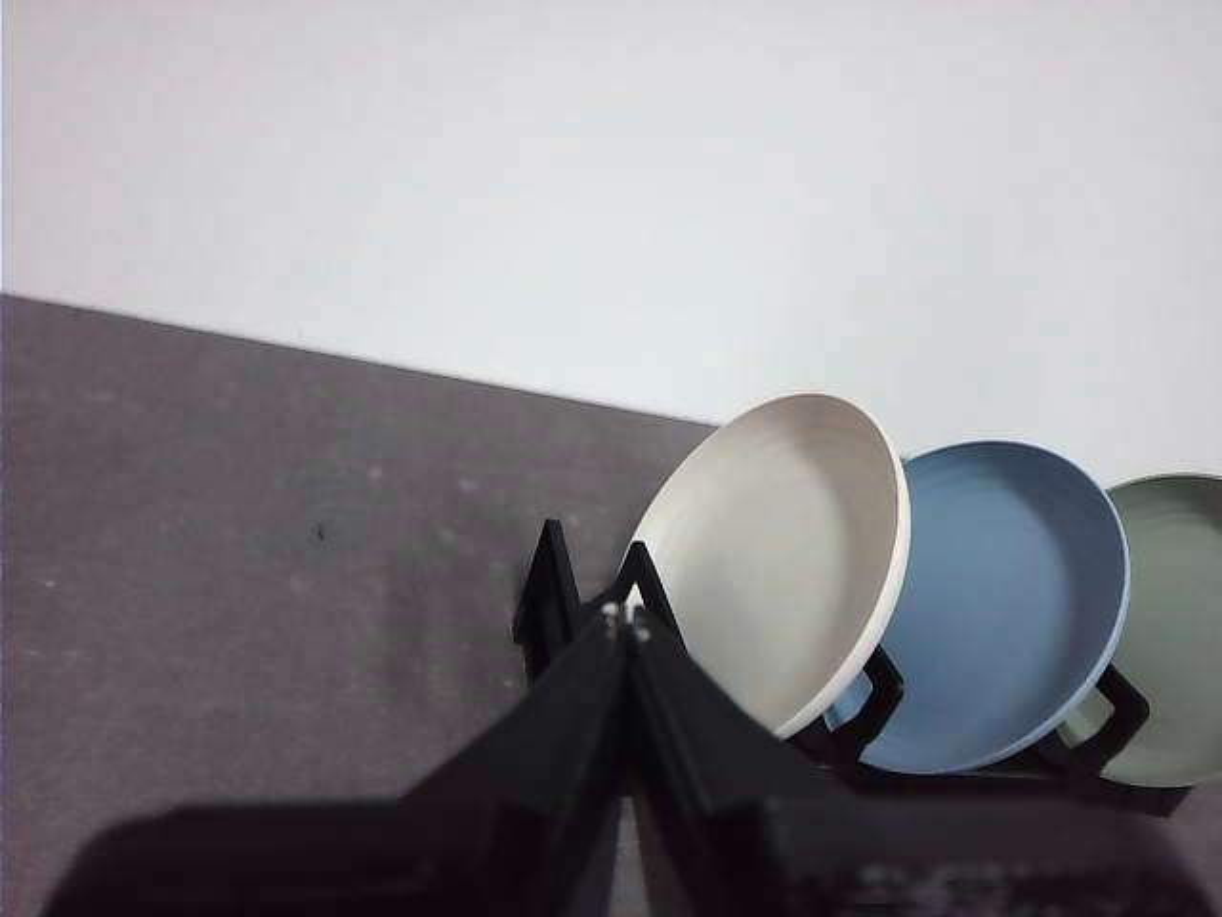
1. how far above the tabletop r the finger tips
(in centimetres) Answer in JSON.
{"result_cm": 24.0}
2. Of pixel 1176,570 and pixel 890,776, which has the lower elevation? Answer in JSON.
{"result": "pixel 890,776"}
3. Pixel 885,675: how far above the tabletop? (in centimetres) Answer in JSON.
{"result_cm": 7.2}
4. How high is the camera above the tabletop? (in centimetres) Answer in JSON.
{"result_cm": 31.9}
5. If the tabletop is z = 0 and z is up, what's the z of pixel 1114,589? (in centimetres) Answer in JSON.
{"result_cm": 15.6}
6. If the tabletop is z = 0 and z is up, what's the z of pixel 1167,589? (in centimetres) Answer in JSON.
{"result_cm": 11.4}
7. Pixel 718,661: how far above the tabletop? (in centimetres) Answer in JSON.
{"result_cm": 4.9}
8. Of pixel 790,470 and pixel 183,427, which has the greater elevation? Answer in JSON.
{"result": "pixel 790,470"}
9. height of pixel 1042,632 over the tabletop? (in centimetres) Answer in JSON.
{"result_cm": 11.7}
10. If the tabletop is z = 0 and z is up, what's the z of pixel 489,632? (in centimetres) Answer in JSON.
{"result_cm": 0.0}
